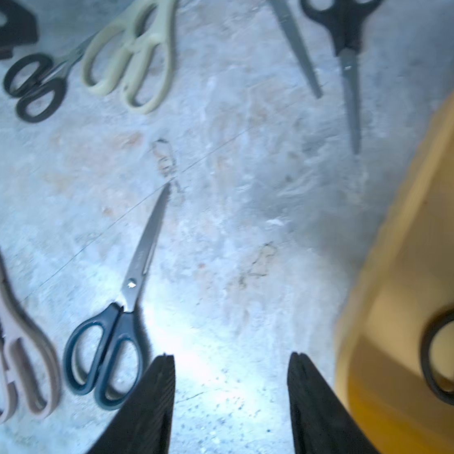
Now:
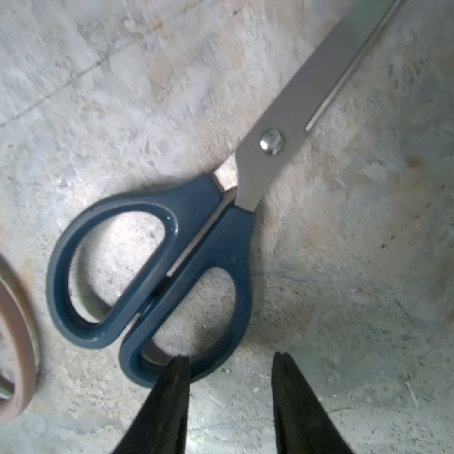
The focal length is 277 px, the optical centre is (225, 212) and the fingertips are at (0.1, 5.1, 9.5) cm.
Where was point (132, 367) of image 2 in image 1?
[101, 400]
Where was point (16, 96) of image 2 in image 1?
[53, 267]
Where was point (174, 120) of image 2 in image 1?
[109, 266]
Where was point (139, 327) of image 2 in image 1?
[98, 378]
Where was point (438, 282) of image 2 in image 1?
[226, 317]
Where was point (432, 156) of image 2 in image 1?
[207, 261]
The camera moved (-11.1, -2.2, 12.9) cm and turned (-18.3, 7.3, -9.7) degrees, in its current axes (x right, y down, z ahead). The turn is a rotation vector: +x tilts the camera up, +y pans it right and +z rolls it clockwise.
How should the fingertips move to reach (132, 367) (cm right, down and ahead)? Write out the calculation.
Same point in image 1: (101, 400)
Lens distortion: small, but non-square pixels can throw off triangulation
Depth ≈ 9.9 cm
Right of the camera ≈ -3.3 cm
Down from the camera ≈ 5.2 cm
From the fingertips = (right, down, depth) − fingertips = (-3.3, 5.2, 9.9) − (0.1, 5.1, 9.5) = (-3.4, 0.1, 0.4) cm
Between the fingers? maybe
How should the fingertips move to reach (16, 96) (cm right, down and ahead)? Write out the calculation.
Same point in image 1: (53, 267)
Lens distortion: small, but non-square pixels can throw off triangulation
Depth ≈ 8.8 cm
Right of the camera ≈ -6.6 cm
Down from the camera ≈ -3.4 cm
From the fingertips = (right, down, depth) − fingertips = (-6.6, -3.4, 8.8) − (0.1, 5.1, 9.5) = (-6.7, -8.5, -0.7) cm
Between the fingers? no
